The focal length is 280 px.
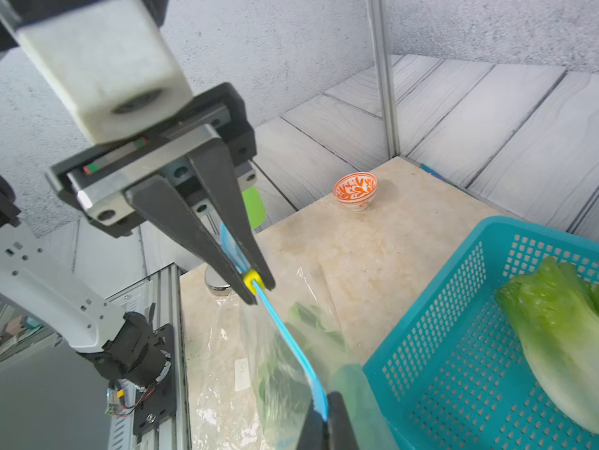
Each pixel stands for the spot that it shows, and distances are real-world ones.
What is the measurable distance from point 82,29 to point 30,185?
0.77m

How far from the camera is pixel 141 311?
0.69 m

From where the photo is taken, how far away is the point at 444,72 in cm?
57.8

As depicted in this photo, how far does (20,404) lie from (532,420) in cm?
93.3

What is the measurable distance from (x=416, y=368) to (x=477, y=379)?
0.261 feet

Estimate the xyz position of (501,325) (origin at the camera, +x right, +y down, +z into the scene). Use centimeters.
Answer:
(29.6, 13.7, 36.7)

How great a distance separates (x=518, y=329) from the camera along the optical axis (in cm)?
31.1

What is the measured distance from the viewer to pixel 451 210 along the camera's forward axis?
57.5 cm

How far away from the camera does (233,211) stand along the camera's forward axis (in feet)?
0.49

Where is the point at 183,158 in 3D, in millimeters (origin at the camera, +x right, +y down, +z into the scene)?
(-56, -30, 145)

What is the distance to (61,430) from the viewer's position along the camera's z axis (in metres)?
0.55

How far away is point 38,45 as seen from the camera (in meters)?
0.07

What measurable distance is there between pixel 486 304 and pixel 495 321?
0.091 ft

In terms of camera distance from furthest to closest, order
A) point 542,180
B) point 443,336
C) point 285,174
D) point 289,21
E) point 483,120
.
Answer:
1. point 285,174
2. point 289,21
3. point 483,120
4. point 542,180
5. point 443,336

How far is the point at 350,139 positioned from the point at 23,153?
2.392 ft

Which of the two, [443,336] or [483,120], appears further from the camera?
[483,120]

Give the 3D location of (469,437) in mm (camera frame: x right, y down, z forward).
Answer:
(206, 238, 301)

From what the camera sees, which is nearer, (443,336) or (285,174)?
(443,336)

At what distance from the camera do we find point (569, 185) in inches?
16.40

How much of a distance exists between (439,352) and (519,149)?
1.244ft

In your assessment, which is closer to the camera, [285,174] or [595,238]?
[595,238]

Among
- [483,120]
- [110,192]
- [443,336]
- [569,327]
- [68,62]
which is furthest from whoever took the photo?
[483,120]

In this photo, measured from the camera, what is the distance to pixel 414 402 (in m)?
0.35
